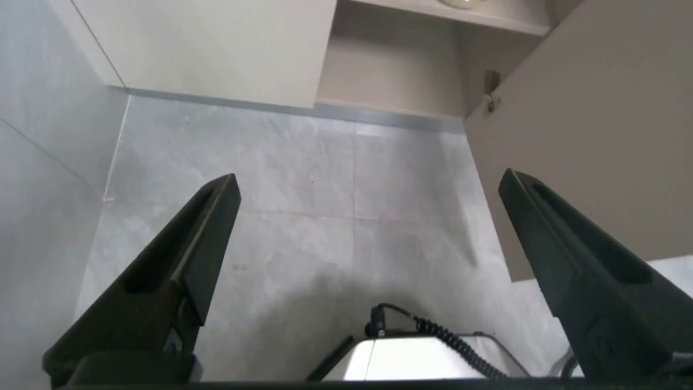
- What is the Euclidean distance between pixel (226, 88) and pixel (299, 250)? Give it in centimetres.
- ~38.3 centimetres
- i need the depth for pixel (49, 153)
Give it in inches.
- 22.0 inches or so.
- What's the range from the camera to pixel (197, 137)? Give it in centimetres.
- Looks like 83.5 centimetres.
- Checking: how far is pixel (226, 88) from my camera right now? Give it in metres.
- It's 0.718 metres away.
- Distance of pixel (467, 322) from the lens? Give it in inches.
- Looks like 32.8 inches.
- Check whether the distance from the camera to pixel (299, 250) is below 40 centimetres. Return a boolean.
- False
